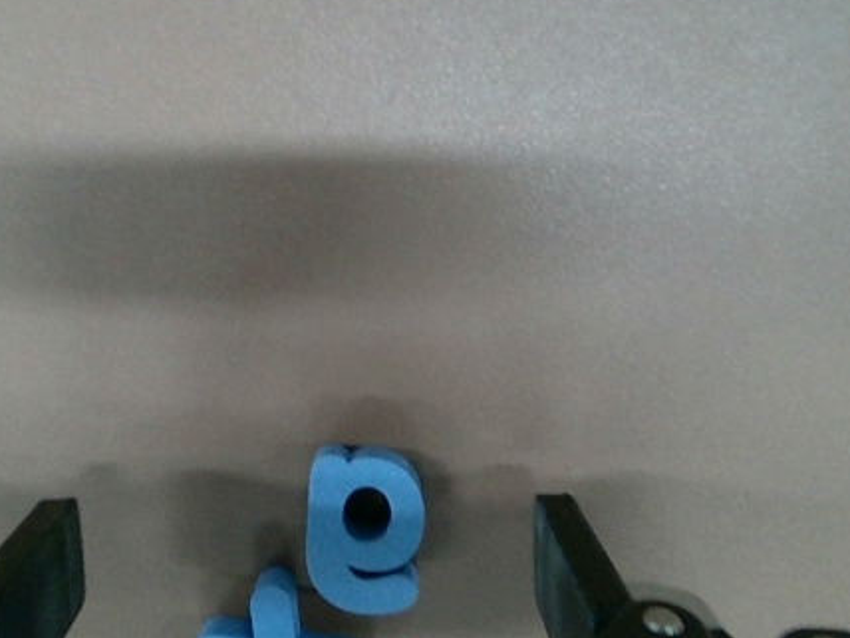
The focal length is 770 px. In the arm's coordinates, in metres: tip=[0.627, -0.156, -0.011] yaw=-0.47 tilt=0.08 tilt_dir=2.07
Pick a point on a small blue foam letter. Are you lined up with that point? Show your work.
Small blue foam letter: pixel (366, 507)
Where the gripper would land: (309, 507)
Gap right in the image ≈ 0.013 m
Gap up in the image ≈ 0.001 m
Image right, in the arm's axes = (cos(yaw), sin(yaw)) = (cos(-0.47), sin(-0.47)) = (0.892, -0.453)
Image up, in the arm's axes = (-sin(yaw), cos(yaw)) = (0.453, 0.892)
Move = gap right · image right + gap up · image up = 0.013 · (0.892, -0.453) + 0.001 · (0.453, 0.892) = (0.012, -0.005) m
Target = tip + move = (0.627, -0.156) + (0.012, -0.005) = (0.639, -0.161) m
Distance to move = √(0.012² + (-0.005)²) = 0.013 m
Lined up (within 0.02 m)? 0.013 < 0.02, so yes
